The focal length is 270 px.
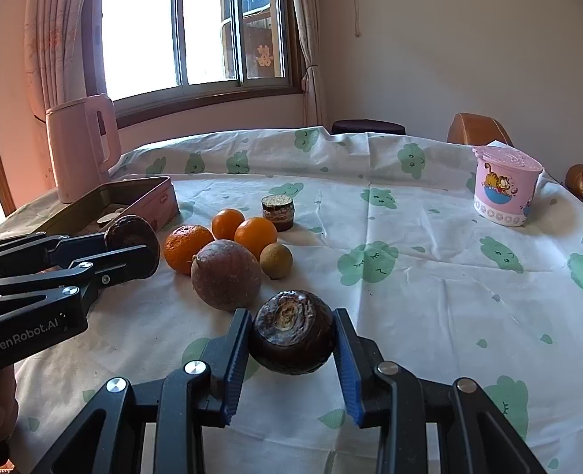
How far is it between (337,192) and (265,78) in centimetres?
196.1

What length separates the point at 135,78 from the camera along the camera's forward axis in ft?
3.611

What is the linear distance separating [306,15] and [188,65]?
1165 mm

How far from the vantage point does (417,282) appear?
195 mm

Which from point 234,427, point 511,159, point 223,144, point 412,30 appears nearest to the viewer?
point 234,427

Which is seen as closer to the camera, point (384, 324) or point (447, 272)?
point (384, 324)

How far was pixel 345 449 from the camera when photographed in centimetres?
9.6

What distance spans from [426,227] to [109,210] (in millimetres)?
437

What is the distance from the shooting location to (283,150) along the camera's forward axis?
0.432 m

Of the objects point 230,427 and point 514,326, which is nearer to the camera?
point 230,427

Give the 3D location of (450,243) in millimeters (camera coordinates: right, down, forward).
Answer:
(160, 5, 239)

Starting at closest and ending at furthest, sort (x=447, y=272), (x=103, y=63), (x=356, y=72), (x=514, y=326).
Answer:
(x=514, y=326)
(x=447, y=272)
(x=103, y=63)
(x=356, y=72)

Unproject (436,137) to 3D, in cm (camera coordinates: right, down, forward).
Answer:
(128.3, -88.5, 203.0)

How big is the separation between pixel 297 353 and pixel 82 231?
0.377 metres

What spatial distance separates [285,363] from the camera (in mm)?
95

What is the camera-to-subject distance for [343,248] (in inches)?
9.44

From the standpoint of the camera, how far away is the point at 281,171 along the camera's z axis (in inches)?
16.71

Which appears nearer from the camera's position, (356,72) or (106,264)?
(106,264)

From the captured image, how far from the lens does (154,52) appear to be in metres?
1.128

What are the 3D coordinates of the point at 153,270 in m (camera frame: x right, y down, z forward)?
(-0.086, 0.020, 0.152)

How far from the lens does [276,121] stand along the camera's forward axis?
79.30 inches

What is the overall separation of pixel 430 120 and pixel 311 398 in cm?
248.3

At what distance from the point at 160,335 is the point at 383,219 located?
9.54 inches
